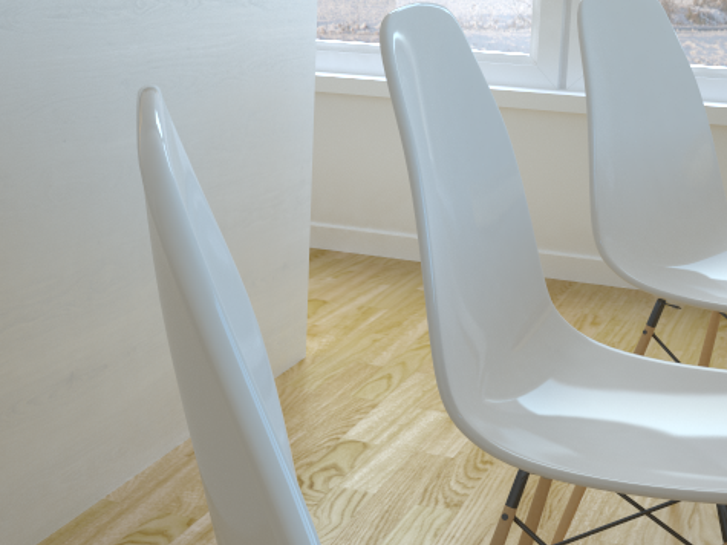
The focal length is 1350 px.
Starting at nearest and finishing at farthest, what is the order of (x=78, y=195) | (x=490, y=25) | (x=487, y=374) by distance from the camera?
(x=487, y=374) → (x=78, y=195) → (x=490, y=25)

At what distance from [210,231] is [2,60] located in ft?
4.17

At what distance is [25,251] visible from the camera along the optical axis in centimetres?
203

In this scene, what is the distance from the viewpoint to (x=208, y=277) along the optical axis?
49 centimetres

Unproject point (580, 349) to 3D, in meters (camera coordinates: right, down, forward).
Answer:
(0.27, 0.09, 1.68)

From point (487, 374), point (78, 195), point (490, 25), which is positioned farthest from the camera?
point (490, 25)

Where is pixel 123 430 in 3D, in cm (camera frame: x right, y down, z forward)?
(-42, 28, 239)

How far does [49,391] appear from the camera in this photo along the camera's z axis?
215 centimetres

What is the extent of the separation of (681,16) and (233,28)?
1668 mm

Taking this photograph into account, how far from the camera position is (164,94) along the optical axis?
2.37m

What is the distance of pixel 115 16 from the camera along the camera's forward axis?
2182 millimetres

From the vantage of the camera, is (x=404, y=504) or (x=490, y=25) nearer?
(x=404, y=504)

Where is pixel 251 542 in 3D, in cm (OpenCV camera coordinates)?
(-4, 10, 52)

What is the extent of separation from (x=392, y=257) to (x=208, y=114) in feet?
5.45

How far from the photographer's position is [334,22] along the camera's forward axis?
4.15 meters

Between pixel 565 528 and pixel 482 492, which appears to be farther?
pixel 482 492

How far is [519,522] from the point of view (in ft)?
4.75

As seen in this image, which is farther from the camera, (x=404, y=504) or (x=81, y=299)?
(x=404, y=504)

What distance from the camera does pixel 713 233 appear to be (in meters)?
2.31

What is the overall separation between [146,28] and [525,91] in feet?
5.84

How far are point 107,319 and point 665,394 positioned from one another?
1.04 m

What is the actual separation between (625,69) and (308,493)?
36.0 inches

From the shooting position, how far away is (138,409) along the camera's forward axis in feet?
7.99
